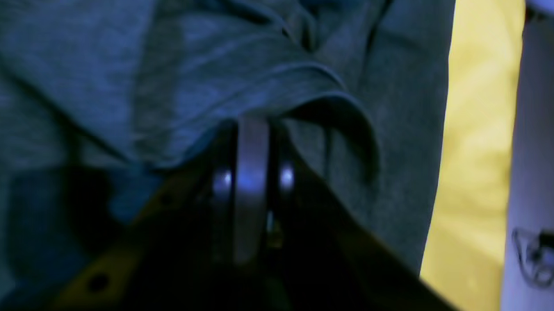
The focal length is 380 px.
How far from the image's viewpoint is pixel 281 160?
0.104 m

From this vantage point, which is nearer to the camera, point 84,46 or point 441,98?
point 84,46

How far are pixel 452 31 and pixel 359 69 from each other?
76 millimetres

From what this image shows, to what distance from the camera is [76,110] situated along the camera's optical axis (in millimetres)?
113

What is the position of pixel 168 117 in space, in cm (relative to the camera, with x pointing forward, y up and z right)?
(12.3, 1.3, -3.6)

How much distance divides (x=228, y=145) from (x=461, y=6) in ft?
0.712

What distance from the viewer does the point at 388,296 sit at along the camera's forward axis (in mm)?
63

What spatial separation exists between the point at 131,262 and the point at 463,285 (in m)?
0.201

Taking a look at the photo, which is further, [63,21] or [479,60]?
[479,60]

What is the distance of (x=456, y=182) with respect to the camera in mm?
226

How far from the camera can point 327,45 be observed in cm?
17.7

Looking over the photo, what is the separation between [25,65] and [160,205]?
0.244 ft

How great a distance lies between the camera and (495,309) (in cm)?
22.2

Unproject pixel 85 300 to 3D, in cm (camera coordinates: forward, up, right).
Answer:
(5.8, -2.4, -3.1)

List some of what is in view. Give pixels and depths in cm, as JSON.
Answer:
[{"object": "T-shirt", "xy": [37, 53], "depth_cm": 11.7}]

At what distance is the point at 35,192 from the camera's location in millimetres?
114

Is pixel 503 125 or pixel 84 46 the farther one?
pixel 503 125

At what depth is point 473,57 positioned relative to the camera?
25.2cm
